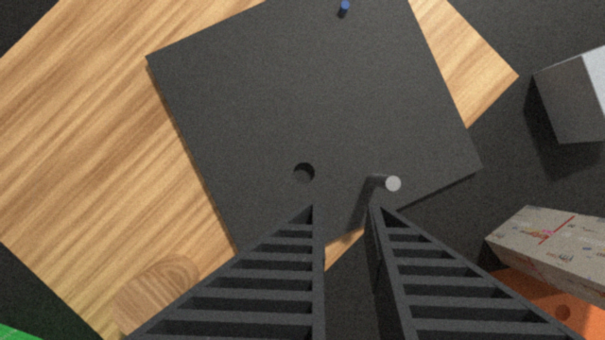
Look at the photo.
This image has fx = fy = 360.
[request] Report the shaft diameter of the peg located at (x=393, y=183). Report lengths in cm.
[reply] Roughly 1.0 cm.
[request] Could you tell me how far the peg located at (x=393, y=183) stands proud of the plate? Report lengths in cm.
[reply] Roughly 6.0 cm.
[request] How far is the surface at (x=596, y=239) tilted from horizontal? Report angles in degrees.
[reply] Roughly 90°.
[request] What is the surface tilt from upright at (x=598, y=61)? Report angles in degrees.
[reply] Roughly 90°.
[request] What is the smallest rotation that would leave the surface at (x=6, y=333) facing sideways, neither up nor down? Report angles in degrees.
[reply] Roughly 0°.
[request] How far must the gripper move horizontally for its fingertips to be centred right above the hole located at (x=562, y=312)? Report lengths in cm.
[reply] Roughly 19.7 cm.
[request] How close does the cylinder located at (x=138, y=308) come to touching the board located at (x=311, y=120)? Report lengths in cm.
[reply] Roughly 3.9 cm.
